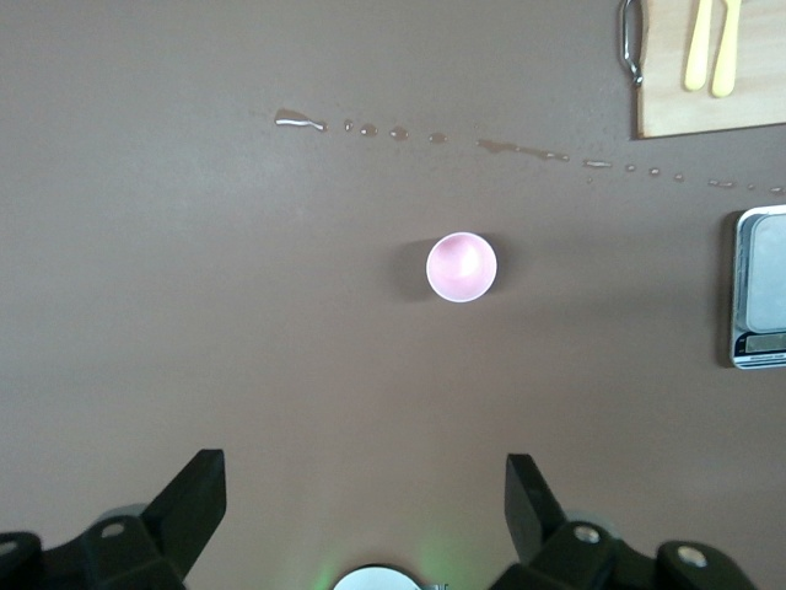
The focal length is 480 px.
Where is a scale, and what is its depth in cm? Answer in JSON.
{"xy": [759, 257], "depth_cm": 55.6}
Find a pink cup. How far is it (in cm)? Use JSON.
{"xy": [462, 261], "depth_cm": 59.9}
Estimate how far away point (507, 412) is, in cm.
64.7
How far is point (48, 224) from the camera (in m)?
0.605
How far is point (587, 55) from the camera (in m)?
0.547
